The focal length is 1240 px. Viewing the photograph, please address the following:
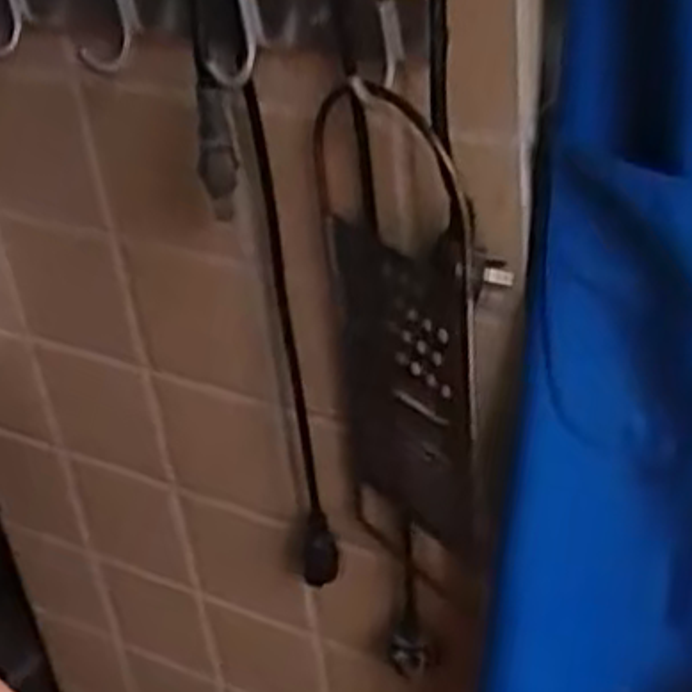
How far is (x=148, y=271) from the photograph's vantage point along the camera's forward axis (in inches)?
29.10

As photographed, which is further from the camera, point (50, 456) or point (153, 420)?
point (50, 456)

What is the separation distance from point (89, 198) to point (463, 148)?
0.255 metres

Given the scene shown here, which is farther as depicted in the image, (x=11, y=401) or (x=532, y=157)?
(x=11, y=401)

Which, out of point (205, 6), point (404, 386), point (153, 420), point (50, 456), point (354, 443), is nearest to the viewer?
point (205, 6)

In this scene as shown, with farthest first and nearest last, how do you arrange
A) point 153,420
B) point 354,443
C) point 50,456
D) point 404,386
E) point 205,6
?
point 50,456 > point 153,420 > point 354,443 > point 404,386 > point 205,6

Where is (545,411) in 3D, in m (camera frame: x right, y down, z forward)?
(0.101, 0.033, 0.636)

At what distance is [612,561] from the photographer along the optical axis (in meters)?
0.657

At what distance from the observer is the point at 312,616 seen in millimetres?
864

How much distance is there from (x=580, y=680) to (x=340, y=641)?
0.218 m

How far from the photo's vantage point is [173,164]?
673 millimetres

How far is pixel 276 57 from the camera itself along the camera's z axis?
60.4cm

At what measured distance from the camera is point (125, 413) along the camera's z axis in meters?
0.834

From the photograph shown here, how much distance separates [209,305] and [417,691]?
31.0 centimetres

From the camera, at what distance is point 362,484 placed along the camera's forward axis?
29.00 inches

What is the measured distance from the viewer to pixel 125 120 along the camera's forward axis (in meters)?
0.674

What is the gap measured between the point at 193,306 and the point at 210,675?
1.211 ft

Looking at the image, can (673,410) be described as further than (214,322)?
No

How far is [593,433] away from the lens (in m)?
0.629

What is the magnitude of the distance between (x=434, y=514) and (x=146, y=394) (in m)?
0.232

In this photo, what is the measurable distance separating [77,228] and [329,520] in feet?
0.778

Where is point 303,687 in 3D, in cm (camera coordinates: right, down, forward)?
(-3.1, 25.0, 92.1)

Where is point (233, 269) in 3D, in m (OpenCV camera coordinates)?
(-0.063, -0.043, 0.695)
